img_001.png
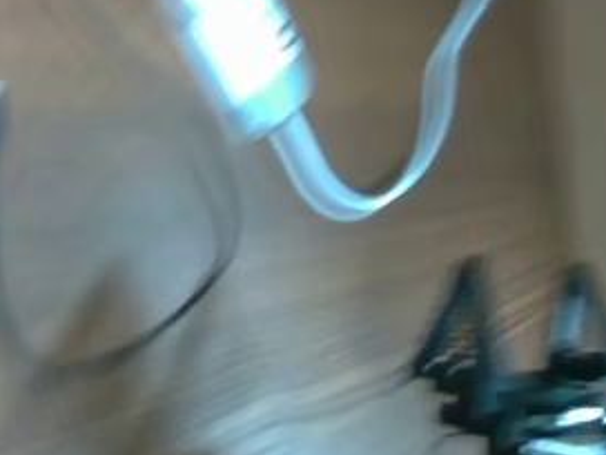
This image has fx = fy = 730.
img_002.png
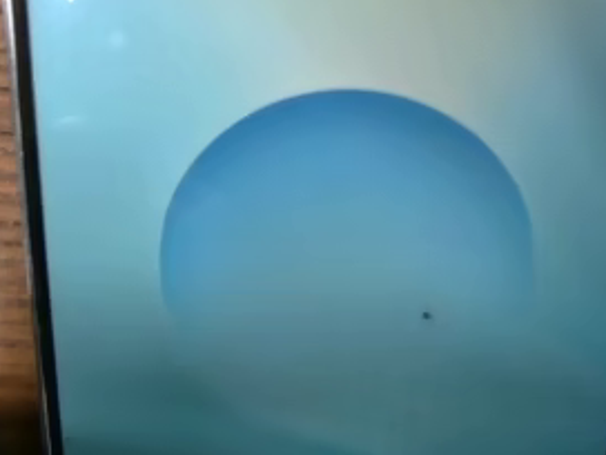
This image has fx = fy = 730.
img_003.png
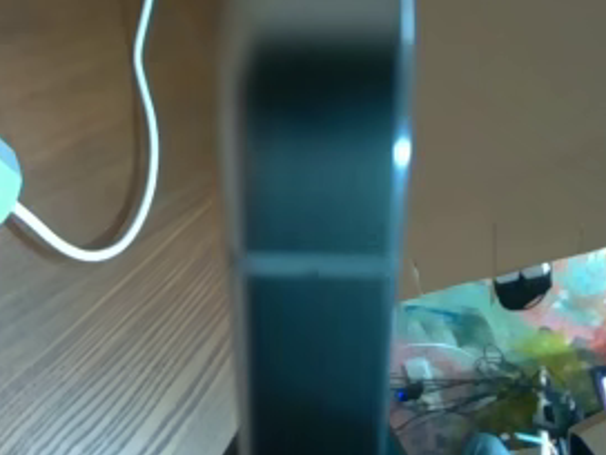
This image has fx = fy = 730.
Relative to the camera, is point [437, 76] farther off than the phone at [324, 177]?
Yes.

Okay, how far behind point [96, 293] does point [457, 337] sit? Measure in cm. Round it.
196 cm.

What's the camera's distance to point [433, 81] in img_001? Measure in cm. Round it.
70 cm.

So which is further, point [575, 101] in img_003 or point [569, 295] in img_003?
Point [569, 295] in img_003.

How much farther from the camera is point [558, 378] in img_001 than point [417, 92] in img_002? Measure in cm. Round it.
39 cm.

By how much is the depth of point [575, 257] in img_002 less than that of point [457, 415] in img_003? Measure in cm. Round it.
249 cm.

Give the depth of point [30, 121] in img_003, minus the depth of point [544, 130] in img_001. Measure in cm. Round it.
-30 cm.

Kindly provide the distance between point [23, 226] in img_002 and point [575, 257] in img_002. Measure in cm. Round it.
6 cm.

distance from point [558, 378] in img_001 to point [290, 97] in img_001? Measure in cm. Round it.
27 cm.

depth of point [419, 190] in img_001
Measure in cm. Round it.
68 cm.

